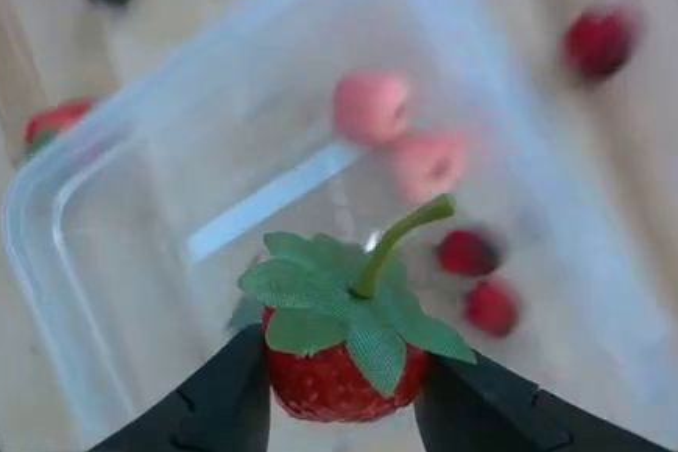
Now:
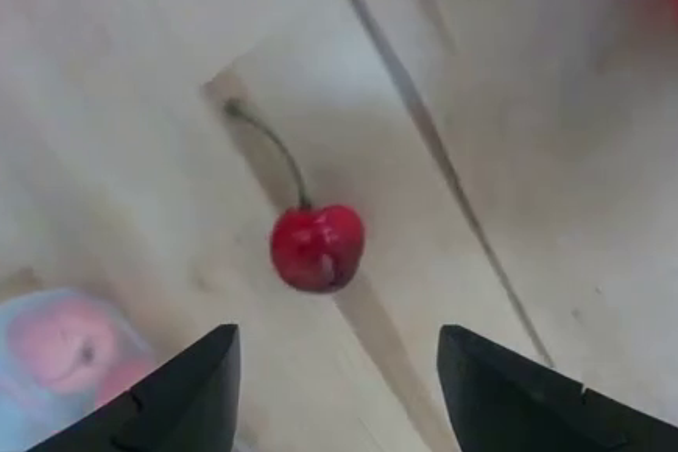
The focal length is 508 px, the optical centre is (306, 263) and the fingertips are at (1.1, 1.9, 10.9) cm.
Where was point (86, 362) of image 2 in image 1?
[397, 117]
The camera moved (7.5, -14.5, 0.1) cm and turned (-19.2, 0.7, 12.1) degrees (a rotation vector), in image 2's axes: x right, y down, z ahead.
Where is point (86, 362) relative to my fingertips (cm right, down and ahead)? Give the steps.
Same point in image 1: (397, 117)
Lens distortion: small
Without the rotation = (397, 117) rotated by (19.2, -0.7, -12.1) degrees = (348, -114)
Shift in y = -114 - 362 = -476 px
Pixels from centre = -114 - 263 = -377 px
Depth = (focal length * move down - pixels from centre * move ahead) / shift = (508 * (-14.5) - (-377) * 0.1) / (-476) = (-7366 - (-37.7)) / (-476) = -7328.3 / (-476) = 15.4 cm
Right of the camera = (x - centre x) * depth / focal length = (86 - 306) * 15.4 / 508 = -6.7 cm
Down from the camera = (y - centre y) * depth / focal length = (362 - 263) * 15.4 / 508 = 3.0 cm
Offset = (right, down, depth) - fingertips = (-6.7, 3.0, 15.4) - (1.1, 1.9, 10.9) = (-7.8, 1.1, 4.5) cm
Between the fingers? no
